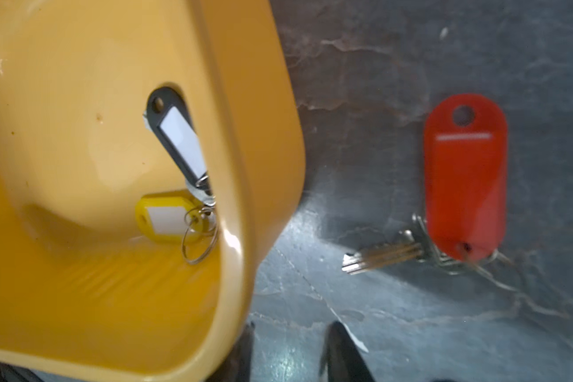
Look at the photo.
How long would a straight line from the red-tagged key located at (466, 176) to the black-tagged key located at (177, 135) be? Tell me briefly.
Answer: It's about 4.2 inches.
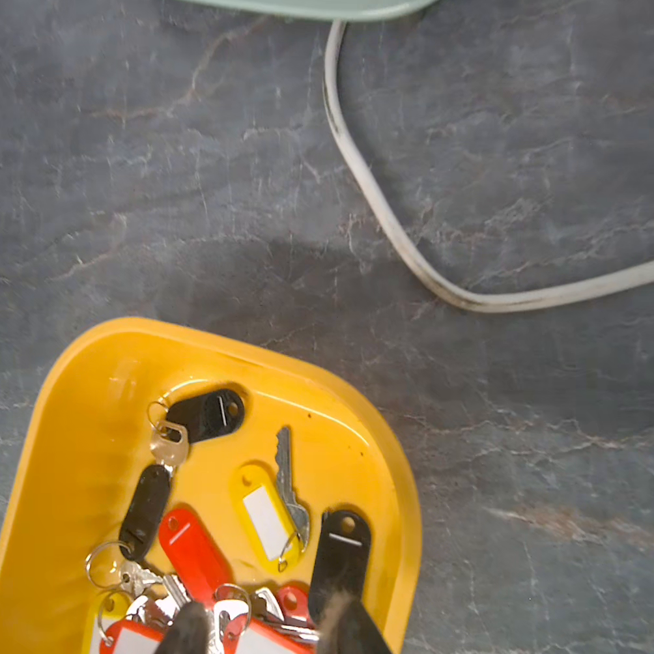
How long would a straight line from the keys located at (192, 555) to the storage box located at (64, 461) be? Tell me briefly.
Answer: It's about 3.0 inches.
